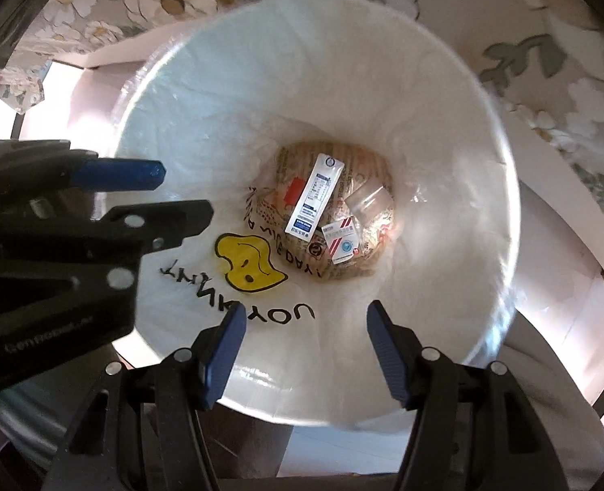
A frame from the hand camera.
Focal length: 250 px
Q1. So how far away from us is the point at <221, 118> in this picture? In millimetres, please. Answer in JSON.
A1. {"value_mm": 181}

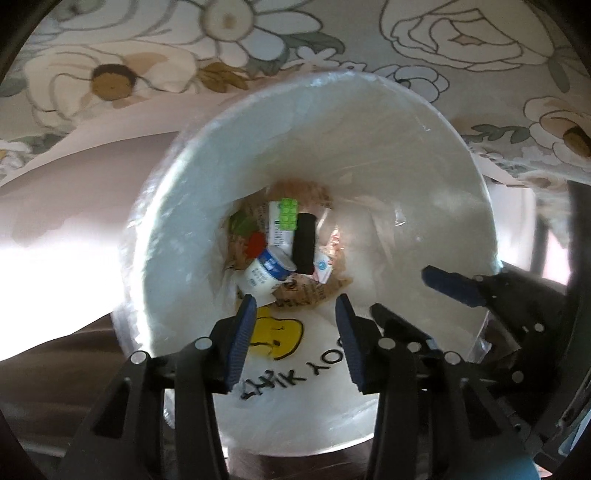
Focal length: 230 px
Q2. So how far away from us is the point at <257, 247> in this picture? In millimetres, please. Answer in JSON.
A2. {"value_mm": 324}

